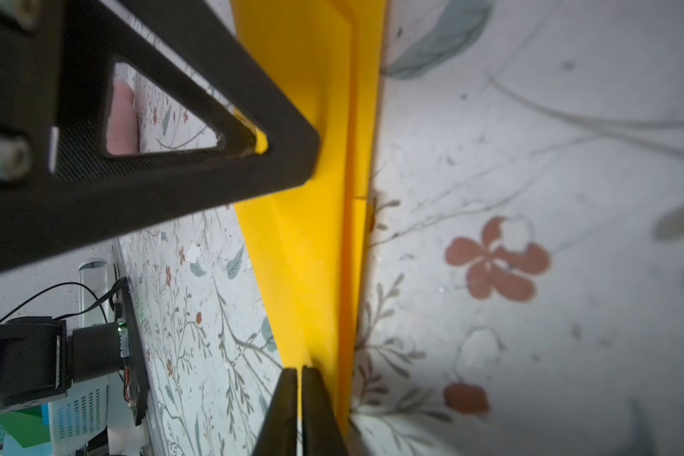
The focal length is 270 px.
* **Image vertical correction to aim the fingers at the paper seen at [318, 253]:** Up
* **the paper seen at [318, 253] side-to-side offset from the gripper axis:** 7 mm right
* **the paper seen at [318, 253] z distance from camera:** 90 mm
